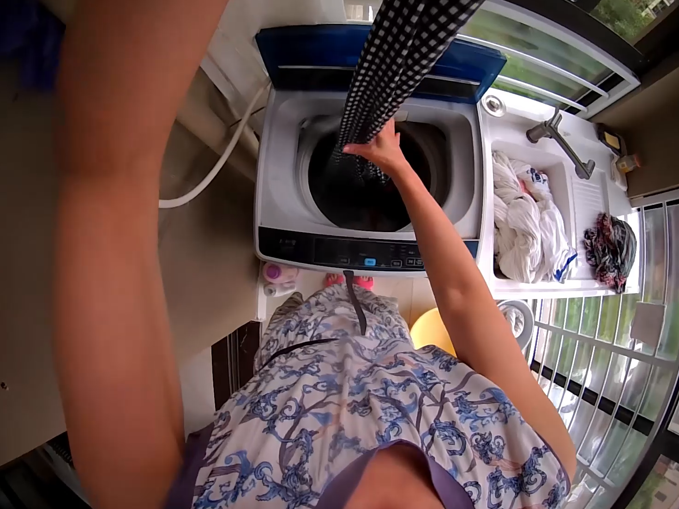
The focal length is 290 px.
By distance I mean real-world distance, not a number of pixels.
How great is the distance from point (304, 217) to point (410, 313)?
3.410ft

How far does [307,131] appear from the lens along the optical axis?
0.764 m

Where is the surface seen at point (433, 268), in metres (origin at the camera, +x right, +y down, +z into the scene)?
(0.142, 0.022, 0.414)

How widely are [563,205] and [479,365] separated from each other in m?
0.813

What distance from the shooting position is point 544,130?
23.92 inches

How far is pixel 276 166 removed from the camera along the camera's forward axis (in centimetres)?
61.7

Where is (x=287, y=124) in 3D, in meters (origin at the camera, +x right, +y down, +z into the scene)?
(-0.126, -0.309, 0.620)

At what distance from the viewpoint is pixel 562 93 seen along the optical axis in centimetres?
70.2

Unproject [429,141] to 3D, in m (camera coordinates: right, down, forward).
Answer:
(0.261, -0.323, 0.743)

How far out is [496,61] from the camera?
1.378 feet

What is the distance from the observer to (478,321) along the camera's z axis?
308mm

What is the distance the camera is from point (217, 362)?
1.490 metres

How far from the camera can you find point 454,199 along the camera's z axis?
629mm

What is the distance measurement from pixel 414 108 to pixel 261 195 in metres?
0.431

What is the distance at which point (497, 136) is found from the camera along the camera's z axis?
28.21 inches
